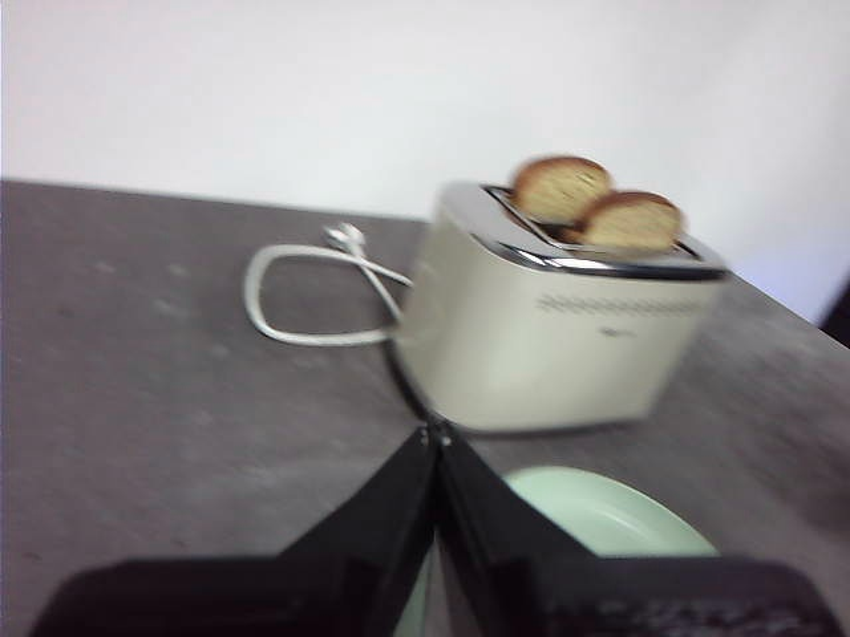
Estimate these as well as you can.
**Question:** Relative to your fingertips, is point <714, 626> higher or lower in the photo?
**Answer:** Point <714, 626> is lower in the photo.

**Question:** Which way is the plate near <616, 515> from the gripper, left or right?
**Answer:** Right, that's it.

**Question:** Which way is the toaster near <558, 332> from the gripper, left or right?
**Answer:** Right, that's it.

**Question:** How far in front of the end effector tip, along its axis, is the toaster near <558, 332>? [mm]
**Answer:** Approx. 303 millimetres.

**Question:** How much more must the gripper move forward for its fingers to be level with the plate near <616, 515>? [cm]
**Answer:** 26.6 centimetres from the fingertips.

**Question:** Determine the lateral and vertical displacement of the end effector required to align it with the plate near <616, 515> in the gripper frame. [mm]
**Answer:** It's 139 millimetres right and 231 millimetres down.

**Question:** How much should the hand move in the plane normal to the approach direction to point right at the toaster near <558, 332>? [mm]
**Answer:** You'd move 93 millimetres right and 95 millimetres down.

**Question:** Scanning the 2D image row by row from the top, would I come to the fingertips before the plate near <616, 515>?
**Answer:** Yes.

